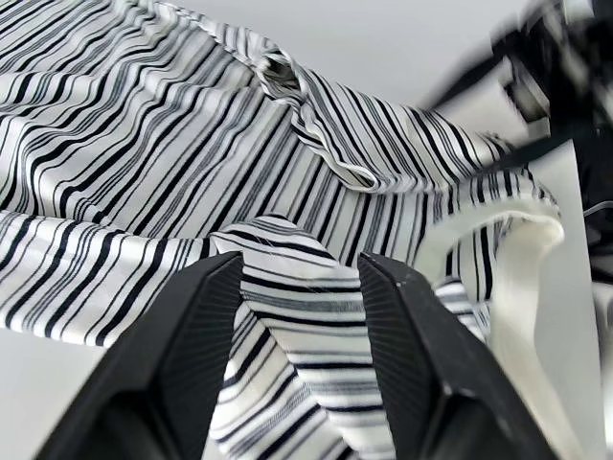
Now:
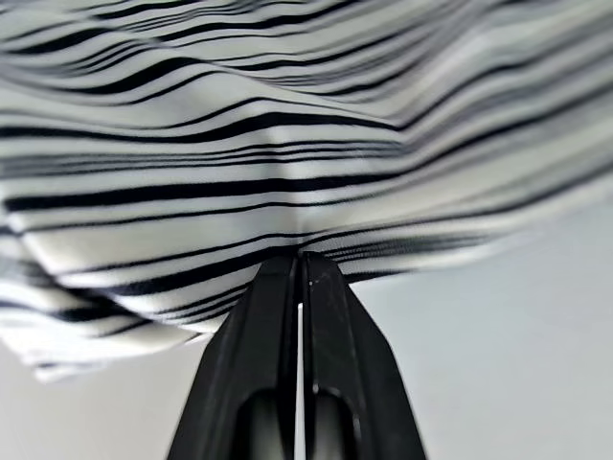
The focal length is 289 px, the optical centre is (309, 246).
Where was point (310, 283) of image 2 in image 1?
on the gripper
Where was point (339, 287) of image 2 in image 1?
on the gripper
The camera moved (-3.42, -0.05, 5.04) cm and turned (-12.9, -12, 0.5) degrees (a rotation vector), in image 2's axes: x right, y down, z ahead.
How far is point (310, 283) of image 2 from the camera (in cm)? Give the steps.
Match in image 1: it moves with the camera, so can't triangulate
Depth by eye: about 7.2 cm
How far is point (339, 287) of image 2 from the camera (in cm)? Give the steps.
Match in image 1: it moves with the camera, so can't triangulate
Depth by eye: about 7.1 cm
